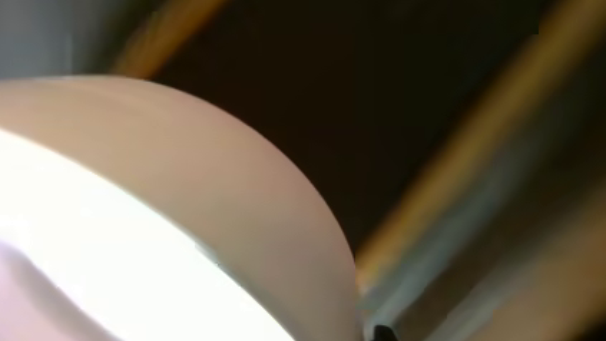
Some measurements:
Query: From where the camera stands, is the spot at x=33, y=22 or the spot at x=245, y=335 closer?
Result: spot at x=245, y=335
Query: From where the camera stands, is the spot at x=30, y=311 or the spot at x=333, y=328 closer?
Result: spot at x=333, y=328
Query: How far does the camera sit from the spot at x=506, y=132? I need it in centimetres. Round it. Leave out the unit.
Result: 12
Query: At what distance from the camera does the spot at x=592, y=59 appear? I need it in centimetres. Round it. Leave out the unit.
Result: 11
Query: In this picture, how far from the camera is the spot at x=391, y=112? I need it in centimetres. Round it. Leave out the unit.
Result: 13
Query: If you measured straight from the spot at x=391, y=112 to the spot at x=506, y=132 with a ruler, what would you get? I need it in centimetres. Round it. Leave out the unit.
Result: 3
